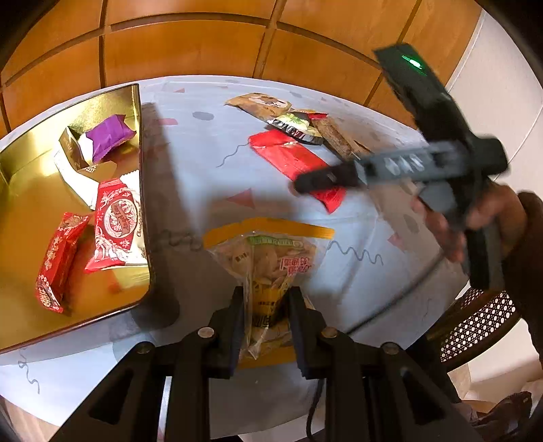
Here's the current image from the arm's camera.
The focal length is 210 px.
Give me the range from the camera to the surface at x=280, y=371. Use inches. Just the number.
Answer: 4
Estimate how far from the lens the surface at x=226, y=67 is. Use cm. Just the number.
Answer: 36
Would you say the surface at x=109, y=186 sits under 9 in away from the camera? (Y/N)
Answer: Y
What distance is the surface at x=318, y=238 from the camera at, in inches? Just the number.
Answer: 4
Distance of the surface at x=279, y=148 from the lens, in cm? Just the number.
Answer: 21
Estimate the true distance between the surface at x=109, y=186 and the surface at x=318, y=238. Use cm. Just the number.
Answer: 16
